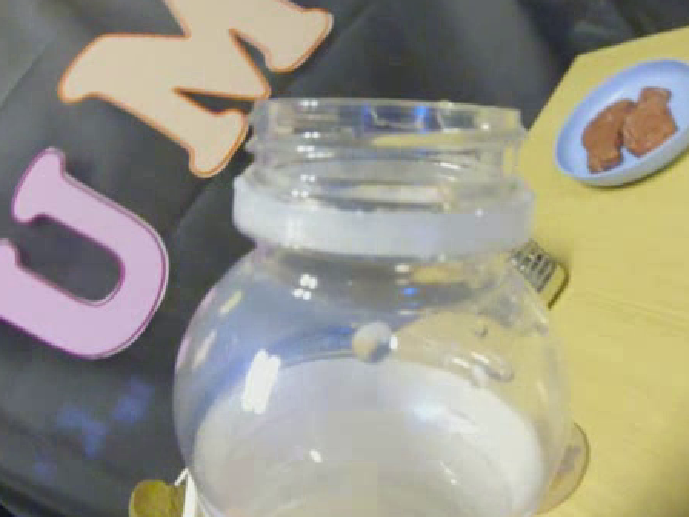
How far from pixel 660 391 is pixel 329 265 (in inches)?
13.19

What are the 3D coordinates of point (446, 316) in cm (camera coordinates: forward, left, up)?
(6.9, -1.4, -0.9)

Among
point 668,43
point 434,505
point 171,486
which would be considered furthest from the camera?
point 668,43

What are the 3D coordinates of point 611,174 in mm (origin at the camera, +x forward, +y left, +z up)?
(475, -278, 110)

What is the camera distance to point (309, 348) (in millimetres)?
68

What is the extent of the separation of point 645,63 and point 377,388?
684 mm

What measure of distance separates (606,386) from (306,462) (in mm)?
351

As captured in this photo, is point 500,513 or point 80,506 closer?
point 500,513

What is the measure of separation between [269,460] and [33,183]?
2.313ft

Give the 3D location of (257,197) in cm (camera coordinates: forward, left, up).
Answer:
(7.1, 1.2, 1.0)

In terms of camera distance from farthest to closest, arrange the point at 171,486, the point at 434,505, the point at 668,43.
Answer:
1. the point at 668,43
2. the point at 171,486
3. the point at 434,505

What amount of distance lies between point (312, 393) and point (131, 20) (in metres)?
0.752

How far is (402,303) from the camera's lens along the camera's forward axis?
6.8 centimetres

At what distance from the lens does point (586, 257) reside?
473mm

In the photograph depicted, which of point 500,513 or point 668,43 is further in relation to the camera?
point 668,43

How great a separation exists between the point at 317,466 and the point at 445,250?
0.127ft

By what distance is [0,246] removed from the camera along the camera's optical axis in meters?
0.602

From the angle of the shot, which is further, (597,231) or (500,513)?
(597,231)

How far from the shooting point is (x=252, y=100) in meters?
0.669

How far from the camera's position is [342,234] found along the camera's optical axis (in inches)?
2.54

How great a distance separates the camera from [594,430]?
31.8 cm

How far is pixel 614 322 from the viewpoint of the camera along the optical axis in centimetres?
38.1

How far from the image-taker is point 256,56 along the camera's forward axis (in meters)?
0.661
